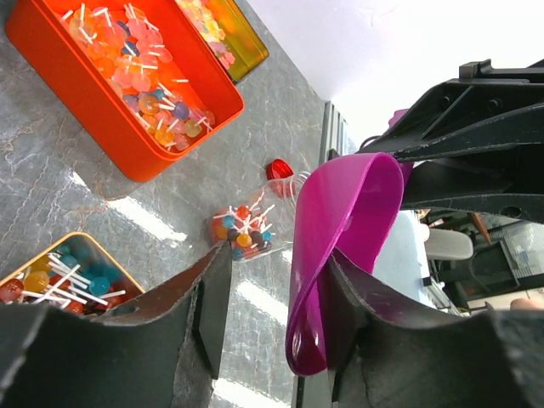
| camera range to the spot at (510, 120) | 0.159 metres. |
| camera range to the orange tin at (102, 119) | 0.301 metres. |
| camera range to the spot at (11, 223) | 0.241 metres. |
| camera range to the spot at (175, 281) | 0.096 metres. |
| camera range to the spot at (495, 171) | 0.195 metres. |
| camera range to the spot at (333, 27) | 0.765 metres. |
